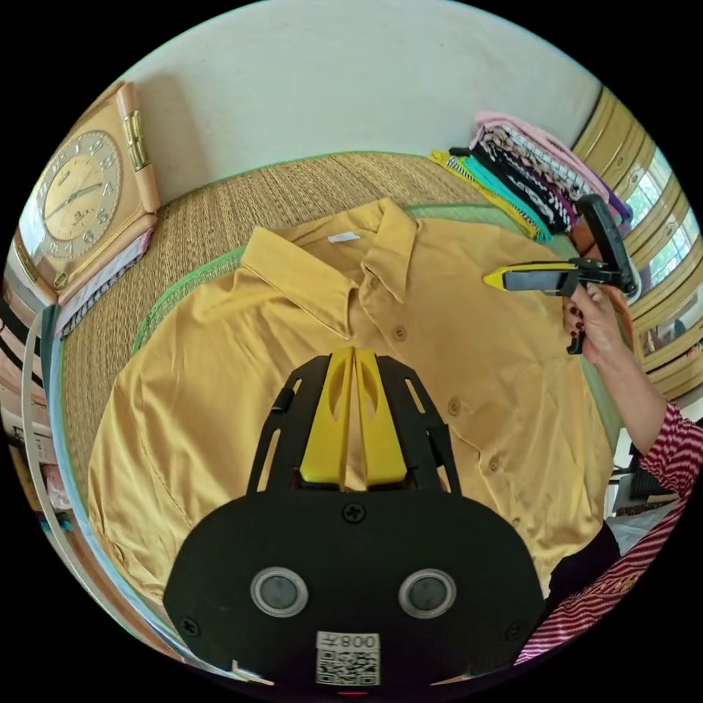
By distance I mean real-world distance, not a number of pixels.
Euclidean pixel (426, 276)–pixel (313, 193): 9.5 inches
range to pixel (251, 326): 7.8 inches
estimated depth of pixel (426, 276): 9.7 inches
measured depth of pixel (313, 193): 11.1 inches
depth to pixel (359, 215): 10.0 inches
